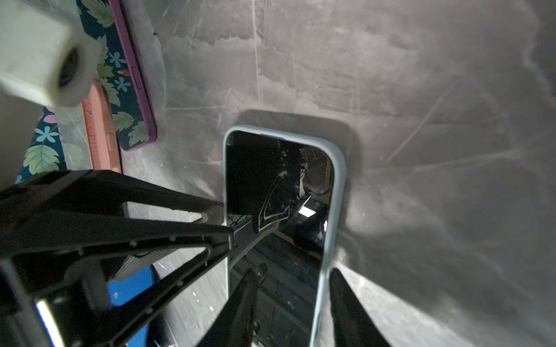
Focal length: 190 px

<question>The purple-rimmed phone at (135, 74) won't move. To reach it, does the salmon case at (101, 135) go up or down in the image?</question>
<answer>Up.</answer>
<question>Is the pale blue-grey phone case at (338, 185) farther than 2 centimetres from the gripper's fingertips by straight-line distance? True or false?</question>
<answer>True.</answer>
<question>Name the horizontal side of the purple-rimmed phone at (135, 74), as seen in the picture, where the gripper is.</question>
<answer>Right.</answer>
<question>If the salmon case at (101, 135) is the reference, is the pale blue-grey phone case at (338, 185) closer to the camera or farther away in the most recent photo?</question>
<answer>Closer.</answer>
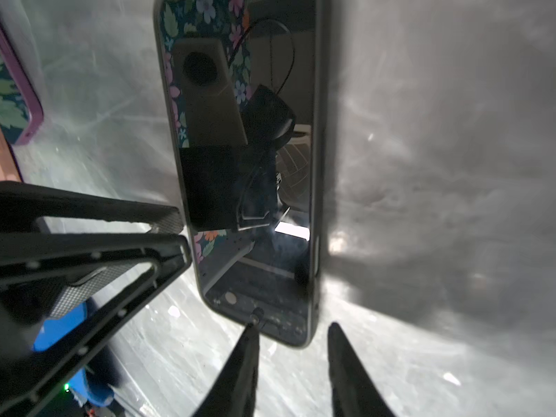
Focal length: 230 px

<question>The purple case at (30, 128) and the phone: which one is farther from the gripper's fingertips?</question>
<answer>The purple case.</answer>
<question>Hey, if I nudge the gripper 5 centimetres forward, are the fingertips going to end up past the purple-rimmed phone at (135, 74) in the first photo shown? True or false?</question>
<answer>False.</answer>
